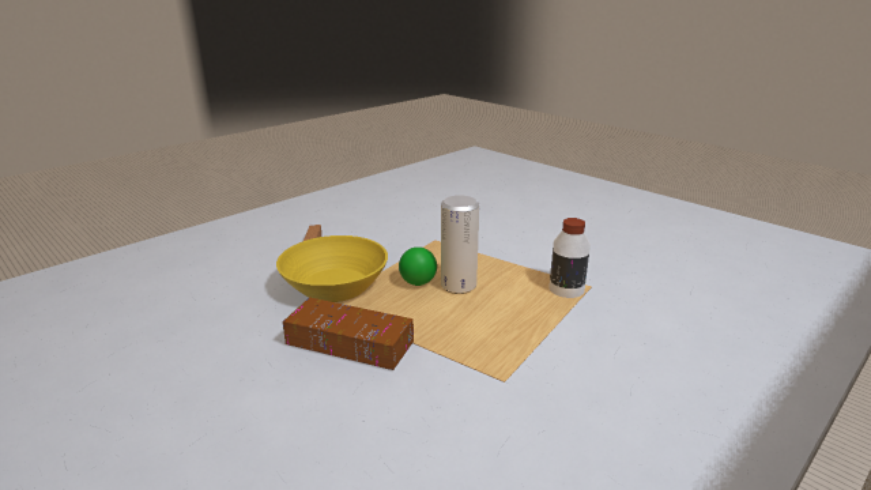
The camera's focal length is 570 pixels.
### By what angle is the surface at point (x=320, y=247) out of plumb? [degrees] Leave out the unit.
31

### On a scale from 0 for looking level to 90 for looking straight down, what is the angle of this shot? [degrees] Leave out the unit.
26

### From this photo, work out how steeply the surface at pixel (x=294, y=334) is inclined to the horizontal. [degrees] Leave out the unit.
90

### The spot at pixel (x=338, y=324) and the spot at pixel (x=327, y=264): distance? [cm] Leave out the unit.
21.2

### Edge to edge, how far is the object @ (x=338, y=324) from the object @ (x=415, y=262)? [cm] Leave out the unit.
11.2

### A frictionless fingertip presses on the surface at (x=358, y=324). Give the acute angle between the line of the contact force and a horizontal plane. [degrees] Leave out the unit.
90

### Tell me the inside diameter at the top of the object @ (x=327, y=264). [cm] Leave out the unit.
15.1

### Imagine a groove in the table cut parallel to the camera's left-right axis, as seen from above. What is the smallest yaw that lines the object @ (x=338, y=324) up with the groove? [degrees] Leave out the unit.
21

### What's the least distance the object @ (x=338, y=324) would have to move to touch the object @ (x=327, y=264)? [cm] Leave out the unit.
1.6

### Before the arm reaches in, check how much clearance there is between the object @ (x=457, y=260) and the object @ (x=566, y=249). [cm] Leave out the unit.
10.6

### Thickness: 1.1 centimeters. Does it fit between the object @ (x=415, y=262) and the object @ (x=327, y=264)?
yes

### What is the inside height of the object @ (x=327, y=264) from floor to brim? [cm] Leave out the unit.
4.2

